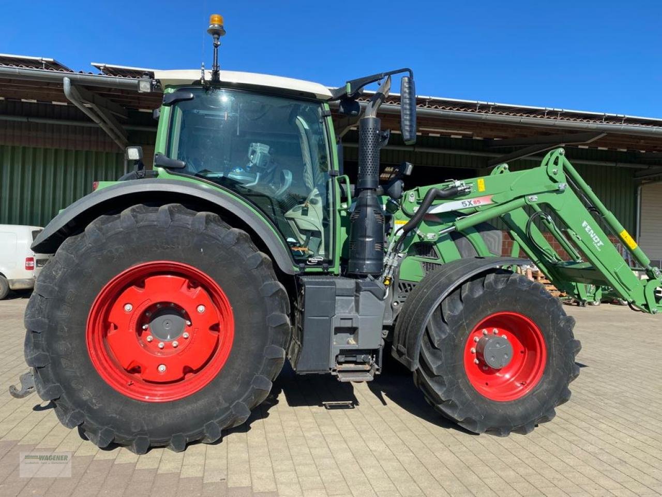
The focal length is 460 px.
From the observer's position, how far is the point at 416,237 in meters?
3.94

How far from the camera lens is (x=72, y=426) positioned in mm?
2746

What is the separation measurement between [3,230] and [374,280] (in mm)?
9441

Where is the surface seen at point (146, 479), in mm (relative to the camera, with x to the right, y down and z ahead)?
(-1039, 1299, 2605)

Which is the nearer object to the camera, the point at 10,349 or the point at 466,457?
the point at 466,457

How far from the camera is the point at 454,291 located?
3.37 metres

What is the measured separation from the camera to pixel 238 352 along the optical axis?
2.94 metres

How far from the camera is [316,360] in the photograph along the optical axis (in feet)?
10.2

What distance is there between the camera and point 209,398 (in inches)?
114

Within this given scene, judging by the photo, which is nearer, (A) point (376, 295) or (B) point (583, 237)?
(A) point (376, 295)

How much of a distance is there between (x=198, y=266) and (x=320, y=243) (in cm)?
102

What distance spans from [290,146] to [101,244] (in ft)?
4.98

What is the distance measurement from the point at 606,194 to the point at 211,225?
1418 centimetres

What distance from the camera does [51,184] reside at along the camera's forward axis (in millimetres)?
10891

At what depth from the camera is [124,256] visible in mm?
2832

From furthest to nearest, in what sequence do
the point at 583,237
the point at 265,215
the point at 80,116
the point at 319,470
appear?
the point at 80,116
the point at 583,237
the point at 265,215
the point at 319,470

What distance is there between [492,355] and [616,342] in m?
4.85

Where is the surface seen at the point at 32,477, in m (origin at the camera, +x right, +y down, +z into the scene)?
(-1.68, 1.28, 2.60)

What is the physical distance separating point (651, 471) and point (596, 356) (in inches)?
137

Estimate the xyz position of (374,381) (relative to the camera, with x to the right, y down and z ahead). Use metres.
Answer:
(0.42, 1.30, 4.52)

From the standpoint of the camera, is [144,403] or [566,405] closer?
[144,403]

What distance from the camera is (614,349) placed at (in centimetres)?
655

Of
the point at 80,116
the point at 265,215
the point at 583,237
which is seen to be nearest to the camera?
the point at 265,215
